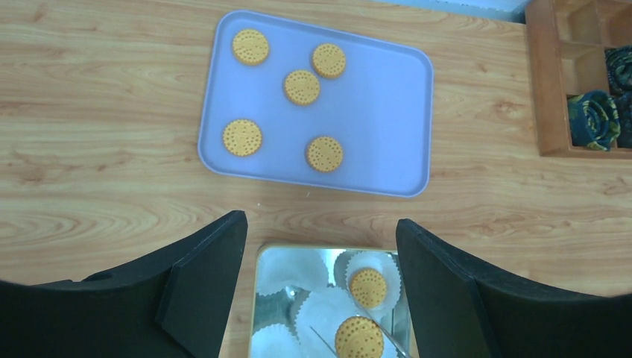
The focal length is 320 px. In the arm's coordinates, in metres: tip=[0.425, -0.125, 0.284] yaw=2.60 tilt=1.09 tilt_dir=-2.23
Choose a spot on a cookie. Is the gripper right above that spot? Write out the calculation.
Cookie: at (242, 137)
Going straight down, the gripper lands at: (278, 237)
Offset right in the picture ≈ -0.051 m
Offset up in the picture ≈ 0.121 m
Picture right, in the arm's axes = (cos(yaw), sin(yaw)) = (cos(2.60), sin(2.60)) = (-0.857, 0.516)
Picture up, in the arm's axes = (-sin(yaw), cos(yaw)) = (-0.516, -0.857)
Move = offset right · picture right + offset up · picture up = -0.051 · (-0.857, 0.516) + 0.121 · (-0.516, -0.857) = (-0.019, -0.130) m
New position = tip + move = (0.425, -0.125) + (-0.019, -0.130) = (0.406, -0.255) m
Distance to move = √((-0.019)² + (-0.130)²) = 0.131 m
Lined up (within 0.02 m)? 0.131 ≥ 0.02, so no
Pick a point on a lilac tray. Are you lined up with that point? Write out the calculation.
Lilac tray: at (370, 111)
Going straight down, the gripper lands at: (278, 237)
Offset right in the picture ≈ 0.120 m
Offset up in the picture ≈ 0.176 m
Picture right, in the arm's axes = (cos(yaw), sin(yaw)) = (cos(2.60), sin(2.60)) = (-0.857, 0.516)
Picture up, in the arm's axes = (-sin(yaw), cos(yaw)) = (-0.516, -0.857)
Move = offset right · picture right + offset up · picture up = 0.120 · (-0.857, 0.516) + 0.176 · (-0.516, -0.857) = (-0.194, -0.089) m
New position = tip + move = (0.425, -0.125) + (-0.194, -0.089) = (0.231, -0.214) m
Distance to move = √((-0.194)² + (-0.089)²) = 0.213 m
Lined up (within 0.02 m)? 0.213 ≥ 0.02, so no
